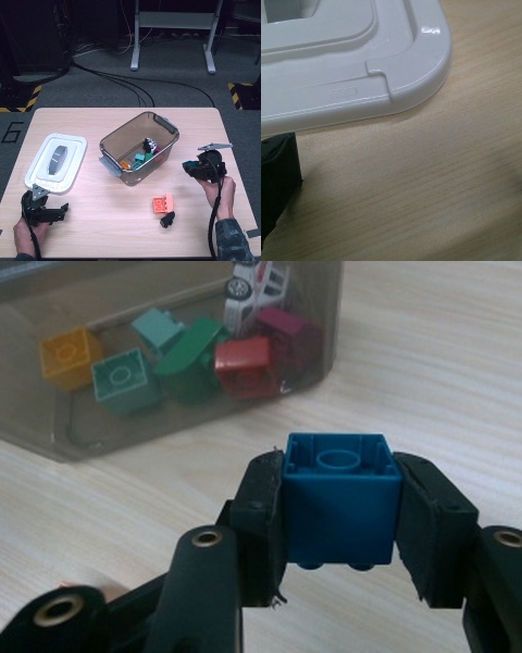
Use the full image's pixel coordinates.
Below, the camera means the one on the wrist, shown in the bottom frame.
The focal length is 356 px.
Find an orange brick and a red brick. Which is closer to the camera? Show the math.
Orange brick: pixel (65, 356), depth ≈ 14.6 cm
Red brick: pixel (243, 364), depth ≈ 18.9 cm
Comparison: 14.6 < 18.9
Answer: orange brick
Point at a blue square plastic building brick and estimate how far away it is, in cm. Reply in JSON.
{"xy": [338, 502], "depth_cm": 8.6}
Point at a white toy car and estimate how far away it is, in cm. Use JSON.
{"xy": [253, 286], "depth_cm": 14.7}
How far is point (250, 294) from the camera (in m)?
0.150
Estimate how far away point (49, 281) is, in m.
0.109
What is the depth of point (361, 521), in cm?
8.7
